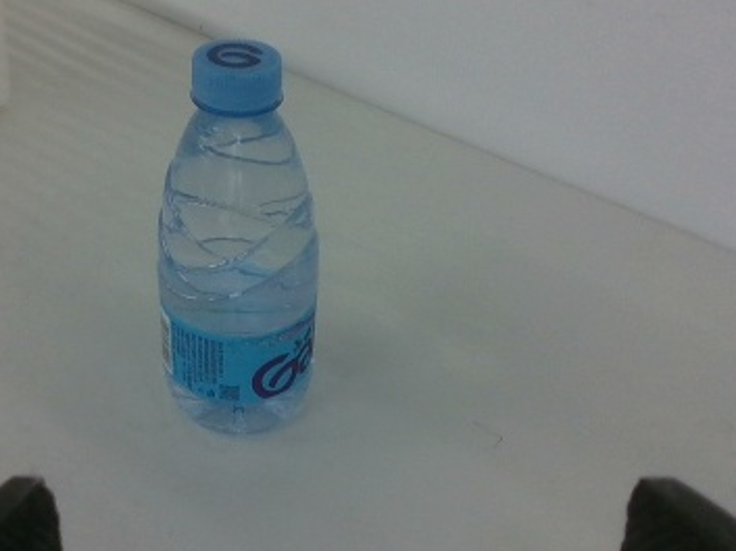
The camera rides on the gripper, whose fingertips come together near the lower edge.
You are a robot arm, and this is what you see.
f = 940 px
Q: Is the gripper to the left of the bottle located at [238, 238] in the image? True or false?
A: false
